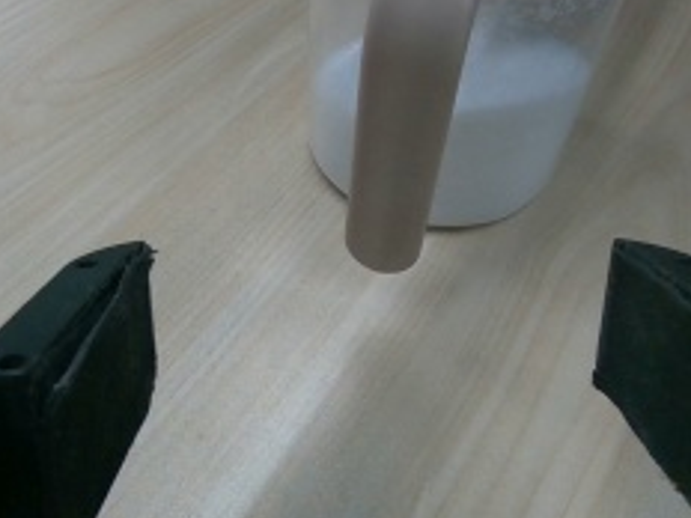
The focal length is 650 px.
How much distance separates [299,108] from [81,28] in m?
0.10

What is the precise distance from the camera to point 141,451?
14.7 cm

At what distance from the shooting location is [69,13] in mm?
254

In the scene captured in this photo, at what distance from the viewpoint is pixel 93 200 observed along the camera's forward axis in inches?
7.59

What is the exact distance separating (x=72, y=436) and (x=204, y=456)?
80mm

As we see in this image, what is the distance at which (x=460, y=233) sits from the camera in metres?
0.19

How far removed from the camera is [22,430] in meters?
0.07

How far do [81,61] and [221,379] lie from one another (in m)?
0.14

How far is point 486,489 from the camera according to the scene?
0.15 m

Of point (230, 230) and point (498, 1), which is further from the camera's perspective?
point (230, 230)

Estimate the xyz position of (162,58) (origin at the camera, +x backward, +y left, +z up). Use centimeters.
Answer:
(-23.8, 6.9, 7.6)

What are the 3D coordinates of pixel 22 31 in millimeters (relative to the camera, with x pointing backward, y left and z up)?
(-245, 126, 89)

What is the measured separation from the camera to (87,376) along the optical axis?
0.245 feet

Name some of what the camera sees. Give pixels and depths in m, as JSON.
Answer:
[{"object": "brown handle", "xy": [409, 111], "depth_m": 0.121}]

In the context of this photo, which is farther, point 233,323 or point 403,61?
point 233,323

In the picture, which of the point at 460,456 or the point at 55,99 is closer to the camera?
the point at 460,456

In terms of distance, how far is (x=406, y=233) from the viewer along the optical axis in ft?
0.47

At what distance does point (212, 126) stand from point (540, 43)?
0.11 m
